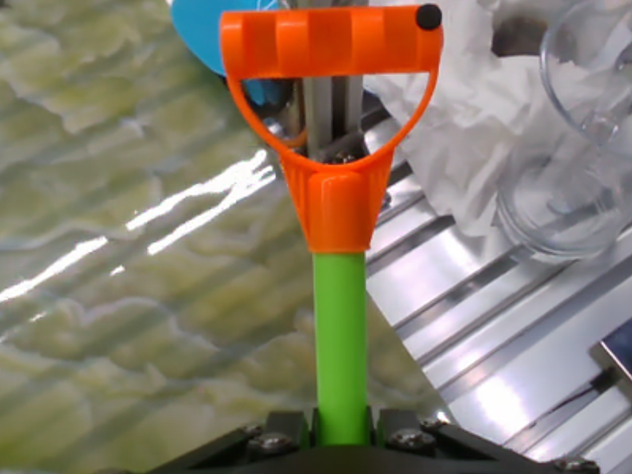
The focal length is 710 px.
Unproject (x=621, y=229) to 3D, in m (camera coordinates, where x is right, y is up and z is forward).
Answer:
(0.168, 0.004, 0.385)

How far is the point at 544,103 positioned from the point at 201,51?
199 millimetres

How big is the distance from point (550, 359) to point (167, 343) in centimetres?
20.2

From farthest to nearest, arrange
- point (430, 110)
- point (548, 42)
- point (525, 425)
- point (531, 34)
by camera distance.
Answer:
1. point (531, 34)
2. point (430, 110)
3. point (525, 425)
4. point (548, 42)

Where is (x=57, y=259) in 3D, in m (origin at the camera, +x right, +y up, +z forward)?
(-0.140, -0.012, 0.399)

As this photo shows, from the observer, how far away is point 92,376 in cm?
37.4

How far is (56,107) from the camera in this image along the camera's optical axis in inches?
17.18

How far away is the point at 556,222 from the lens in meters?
0.395

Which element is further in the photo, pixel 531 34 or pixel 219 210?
pixel 531 34

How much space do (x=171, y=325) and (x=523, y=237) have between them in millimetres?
198

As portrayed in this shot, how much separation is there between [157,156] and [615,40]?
257mm

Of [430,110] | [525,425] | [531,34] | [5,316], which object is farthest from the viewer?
[531,34]

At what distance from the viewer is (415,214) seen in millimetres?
409

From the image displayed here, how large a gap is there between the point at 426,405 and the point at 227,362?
10.5 cm

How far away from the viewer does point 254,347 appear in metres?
0.378

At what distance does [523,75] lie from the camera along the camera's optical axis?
392 mm

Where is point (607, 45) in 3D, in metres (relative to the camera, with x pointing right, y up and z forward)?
(0.144, 0.094, 0.345)

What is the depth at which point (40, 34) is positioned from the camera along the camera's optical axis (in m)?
0.457

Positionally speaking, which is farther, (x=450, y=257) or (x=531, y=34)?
(x=531, y=34)

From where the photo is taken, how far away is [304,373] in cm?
37.3

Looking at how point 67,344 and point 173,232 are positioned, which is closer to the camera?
point 67,344

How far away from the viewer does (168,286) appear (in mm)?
392

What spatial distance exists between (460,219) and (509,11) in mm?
138
